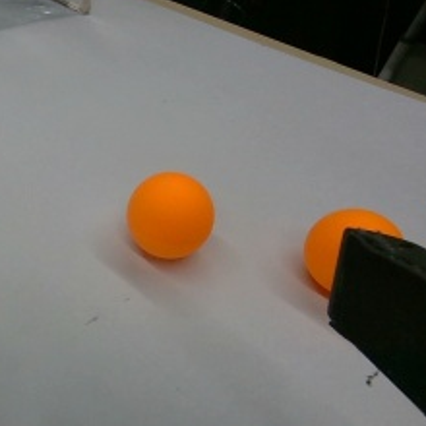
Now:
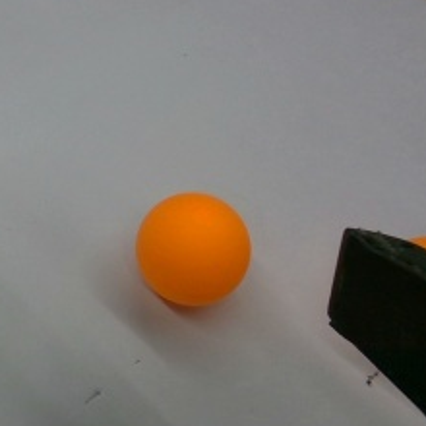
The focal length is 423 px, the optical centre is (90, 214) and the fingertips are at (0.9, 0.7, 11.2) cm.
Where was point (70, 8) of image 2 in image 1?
[73, 65]
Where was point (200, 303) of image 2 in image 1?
[176, 255]
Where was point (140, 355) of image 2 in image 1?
[129, 295]
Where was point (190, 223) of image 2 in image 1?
[168, 193]
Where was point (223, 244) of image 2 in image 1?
[193, 209]
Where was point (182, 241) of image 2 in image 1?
[162, 201]
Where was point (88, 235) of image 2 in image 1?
[86, 215]
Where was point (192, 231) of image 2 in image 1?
[169, 199]
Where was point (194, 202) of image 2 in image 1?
[171, 178]
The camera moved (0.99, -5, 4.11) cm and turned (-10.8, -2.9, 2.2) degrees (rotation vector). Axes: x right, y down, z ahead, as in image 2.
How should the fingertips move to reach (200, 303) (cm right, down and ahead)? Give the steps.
Same point in image 1: (176, 255)
Lens distortion: small
Without the rotation = (176, 255) rotated by (10.8, 2.9, -2.2) degrees = (199, 171)
Shift in y = 171 − 303 = -132 px
Pixels from centre = 171 − 214 = -43 px
Depth = (focal length × move down − pixels from centre × move ahead) ÷ shift = (423 × (-5) − (-43) × 4.11) ÷ (-132) = (-2115 − (-176.73)) ÷ (-132) = -1938.27 ÷ (-132) = 14.7 cm
Right of the camera = (x − centre x) × depth ÷ focal length = (200 − 90) × 14.7 ÷ 423 = 3.8 cm
Down from the camera = (y − centre y) × depth ÷ focal length = (303 − 214) × 14.7 ÷ 423 = 3.1 cm
From the fingertips = (right, down, depth) − fingertips = (3.8, 3.1, 14.7) − (0.9, 0.7, 11.2) = (2.9, 2.4, 3.5) cm
Would closing now pinch that exact spot? no
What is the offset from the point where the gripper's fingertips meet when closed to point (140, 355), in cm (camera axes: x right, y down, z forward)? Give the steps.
Same point in image 1: (129, 295)
Lens distortion: small
Without the rotation = (129, 295) rotated by (10.8, 2.9, -2.2) degrees = (151, 213)
Shift in y = 213 − 355 = -142 px
Pixels from centre = 213 − 214 = -1 px
Depth = (focal length × move down − pixels from centre × move ahead) ÷ shift = (423 × (-5) − (-1) × 4.11) ÷ (-142) = (-2115 − (-4.11)) ÷ (-142) = -2110.89 ÷ (-142) = 14.9 cm
Right of the camera = (x − centre x) × depth ÷ focal length = (140 − 90) × 14.9 ÷ 423 = 1.8 cm
Down from the camera = (y − centre y) × depth ÷ focal length = (355 − 214) × 14.9 ÷ 423 = 5.0 cm
From the fingertips = (right, down, depth) − fingertips = (1.8, 5.0, 14.9) − (0.9, 0.7, 11.2) = (0.9, 4.3, 3.7) cm
Would closing now pinch that exact spot? no
